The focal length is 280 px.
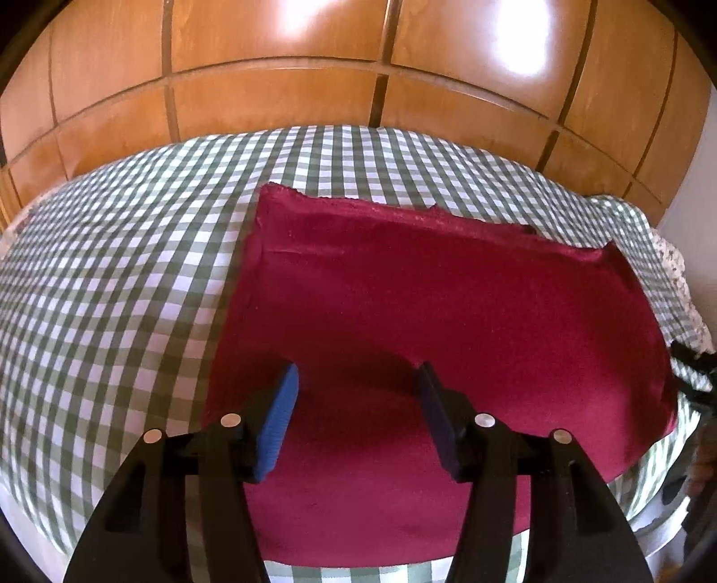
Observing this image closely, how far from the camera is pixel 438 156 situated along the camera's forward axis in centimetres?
37.7

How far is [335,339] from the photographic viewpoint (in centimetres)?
14.4

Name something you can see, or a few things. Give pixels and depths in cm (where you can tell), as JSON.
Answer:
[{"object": "green-and-white checked cloth", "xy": [112, 291]}, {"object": "dark red garment", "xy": [426, 314], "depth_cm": 16.0}, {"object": "pale lacy fabric", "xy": [681, 278]}]

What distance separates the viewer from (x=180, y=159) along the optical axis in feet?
1.030

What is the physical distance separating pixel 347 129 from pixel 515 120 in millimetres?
341

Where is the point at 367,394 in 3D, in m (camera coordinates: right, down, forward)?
(0.005, 0.047, 0.130)

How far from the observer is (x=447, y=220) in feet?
0.735

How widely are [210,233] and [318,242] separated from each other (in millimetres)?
120

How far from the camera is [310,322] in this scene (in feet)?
0.487

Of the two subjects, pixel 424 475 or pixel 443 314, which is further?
pixel 443 314

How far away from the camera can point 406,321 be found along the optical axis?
0.155 meters

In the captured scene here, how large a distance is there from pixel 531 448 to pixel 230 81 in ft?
1.862

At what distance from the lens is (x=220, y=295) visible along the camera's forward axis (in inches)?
7.31

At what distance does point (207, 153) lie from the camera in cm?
32.9

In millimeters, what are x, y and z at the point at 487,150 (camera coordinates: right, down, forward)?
(262, -300, 458)

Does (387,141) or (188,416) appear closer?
(188,416)

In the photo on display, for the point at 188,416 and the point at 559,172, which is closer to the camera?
the point at 188,416

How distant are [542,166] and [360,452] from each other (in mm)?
668
